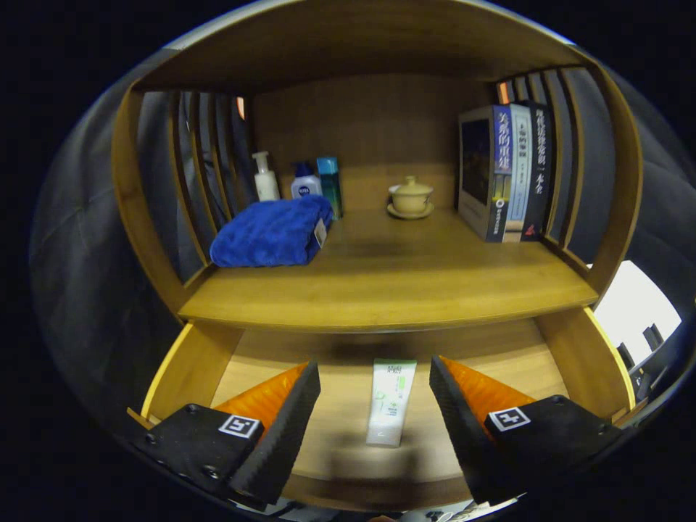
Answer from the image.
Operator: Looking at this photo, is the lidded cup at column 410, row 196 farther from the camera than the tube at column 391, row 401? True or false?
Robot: True.
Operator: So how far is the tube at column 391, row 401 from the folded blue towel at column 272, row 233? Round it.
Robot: 30 cm.
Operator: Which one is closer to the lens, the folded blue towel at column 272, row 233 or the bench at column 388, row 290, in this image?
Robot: The bench.
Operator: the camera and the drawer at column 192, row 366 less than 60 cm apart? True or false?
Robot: True.
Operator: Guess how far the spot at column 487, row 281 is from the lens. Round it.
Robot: 25 cm.
